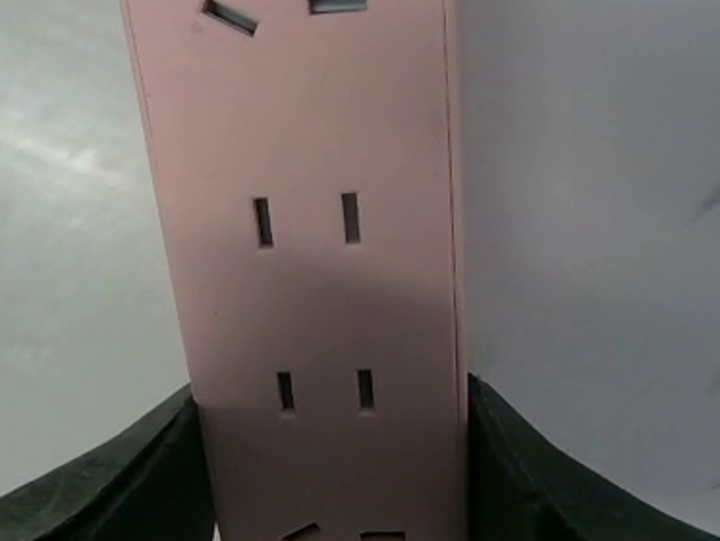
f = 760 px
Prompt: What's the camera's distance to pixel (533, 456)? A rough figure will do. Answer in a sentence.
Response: It's roughly 10 centimeters from the lens.

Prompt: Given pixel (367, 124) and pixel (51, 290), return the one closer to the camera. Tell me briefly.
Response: Going with pixel (367, 124).

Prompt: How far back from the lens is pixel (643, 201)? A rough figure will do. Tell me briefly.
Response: Roughly 14 centimeters.

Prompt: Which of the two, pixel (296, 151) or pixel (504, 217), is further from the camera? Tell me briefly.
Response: Pixel (504, 217), I'd say.

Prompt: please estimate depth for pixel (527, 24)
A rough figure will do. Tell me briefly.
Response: Roughly 12 centimeters.

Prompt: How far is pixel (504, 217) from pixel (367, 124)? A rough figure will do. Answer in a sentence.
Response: My estimate is 4 centimeters.

